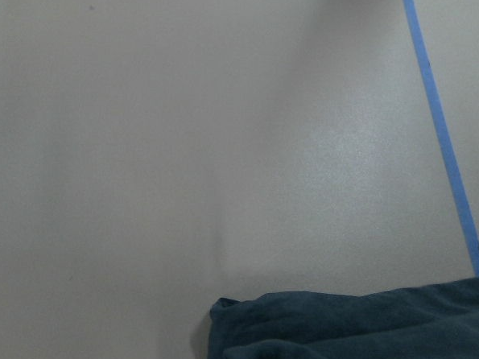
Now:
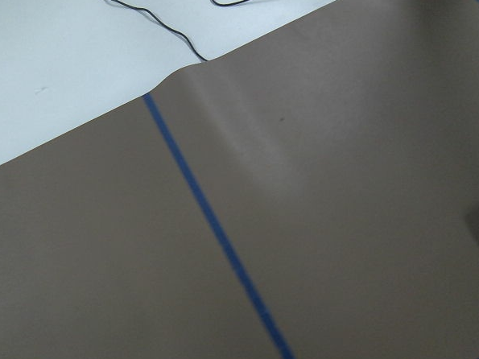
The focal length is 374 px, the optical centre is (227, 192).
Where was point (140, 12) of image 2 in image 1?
out of view
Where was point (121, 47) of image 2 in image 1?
out of view
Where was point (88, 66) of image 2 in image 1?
out of view
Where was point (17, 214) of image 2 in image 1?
out of view
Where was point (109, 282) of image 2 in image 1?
out of view
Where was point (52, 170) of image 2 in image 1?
out of view
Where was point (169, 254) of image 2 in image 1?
out of view
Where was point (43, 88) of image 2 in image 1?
out of view
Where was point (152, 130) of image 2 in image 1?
out of view
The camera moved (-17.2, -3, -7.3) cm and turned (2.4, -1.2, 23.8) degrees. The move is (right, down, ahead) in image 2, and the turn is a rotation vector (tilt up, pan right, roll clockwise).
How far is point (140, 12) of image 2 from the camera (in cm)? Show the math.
In image 1: out of view, so can't triangulate
Depth ≈ 64.2 cm
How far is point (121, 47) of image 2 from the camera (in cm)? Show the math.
In image 1: out of view, so can't triangulate
Depth ≈ 61.5 cm
